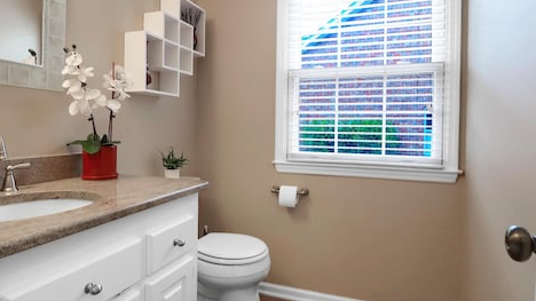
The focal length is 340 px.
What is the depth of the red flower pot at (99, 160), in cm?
146.1
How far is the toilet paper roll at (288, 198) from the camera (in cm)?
216.8
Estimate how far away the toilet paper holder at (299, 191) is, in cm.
219.9
